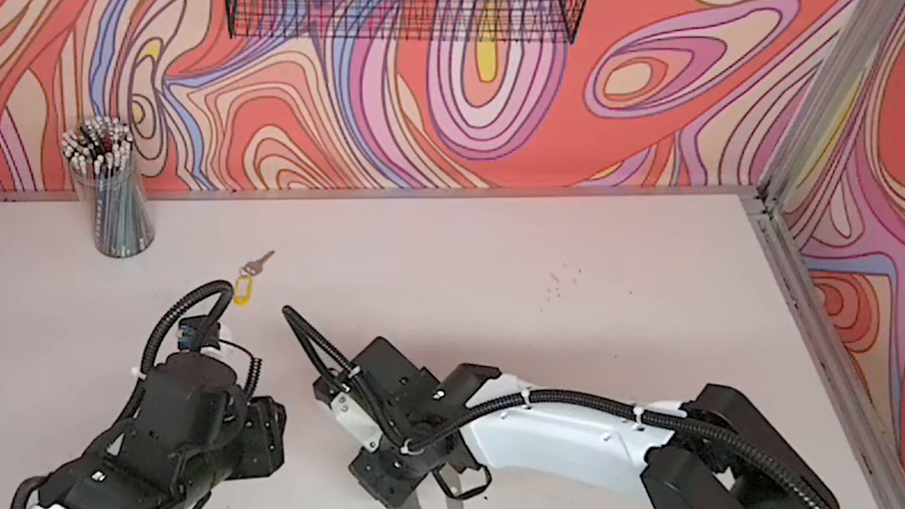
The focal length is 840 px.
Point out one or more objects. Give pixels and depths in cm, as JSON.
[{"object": "metal cup of pens", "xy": [103, 154], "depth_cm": 103.6}]
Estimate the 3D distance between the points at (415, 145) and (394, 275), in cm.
20.9
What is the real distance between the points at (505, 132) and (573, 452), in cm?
70.9
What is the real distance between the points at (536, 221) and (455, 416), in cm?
62.1
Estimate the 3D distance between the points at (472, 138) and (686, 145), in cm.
31.8
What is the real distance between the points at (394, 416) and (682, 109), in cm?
71.6
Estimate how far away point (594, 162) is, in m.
1.26
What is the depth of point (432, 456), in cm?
69.5
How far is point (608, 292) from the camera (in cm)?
113.7
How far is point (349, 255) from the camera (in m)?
1.17
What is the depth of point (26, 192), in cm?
127.3
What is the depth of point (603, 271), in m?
1.16
